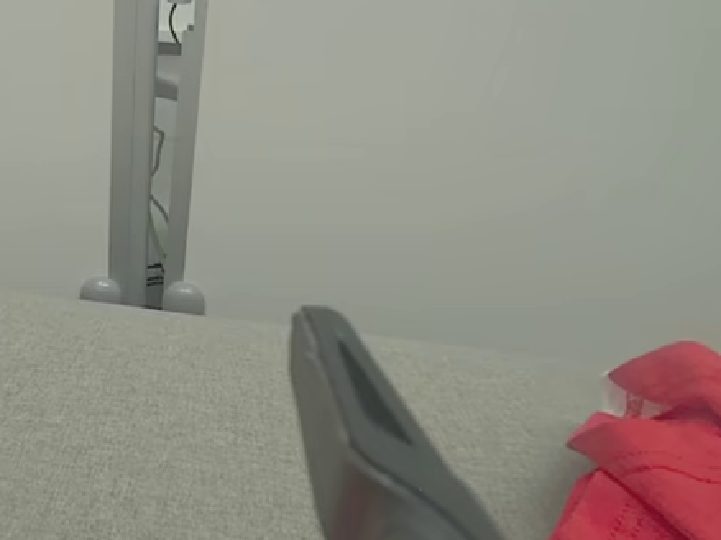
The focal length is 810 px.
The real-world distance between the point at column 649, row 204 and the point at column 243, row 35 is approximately 0.33 m.
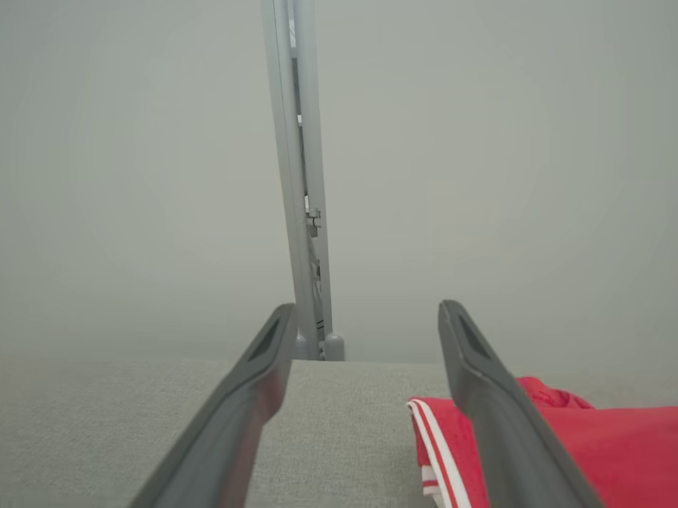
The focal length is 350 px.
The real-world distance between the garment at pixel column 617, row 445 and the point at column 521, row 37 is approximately 0.51 m.
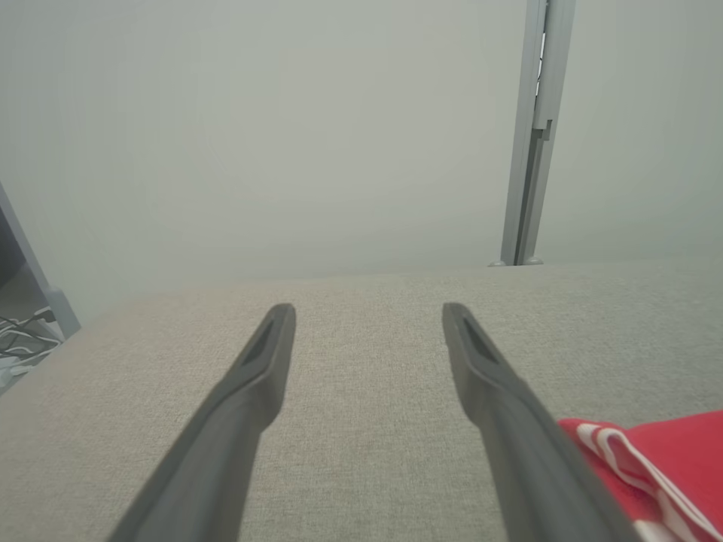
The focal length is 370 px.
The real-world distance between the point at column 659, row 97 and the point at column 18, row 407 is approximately 0.91 m.
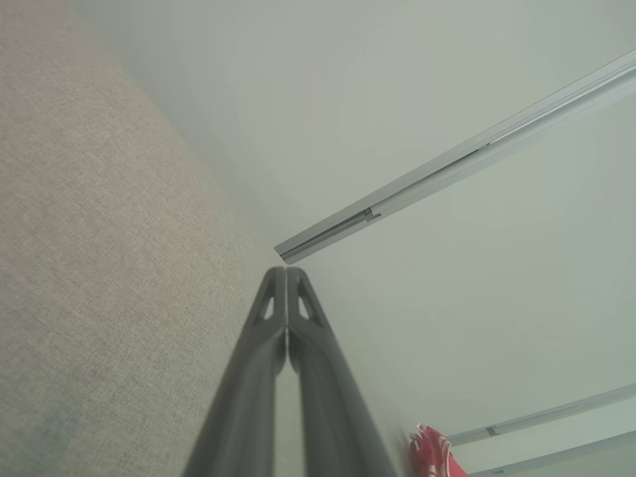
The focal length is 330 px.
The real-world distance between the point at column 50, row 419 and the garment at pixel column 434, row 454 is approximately 0.53 m.
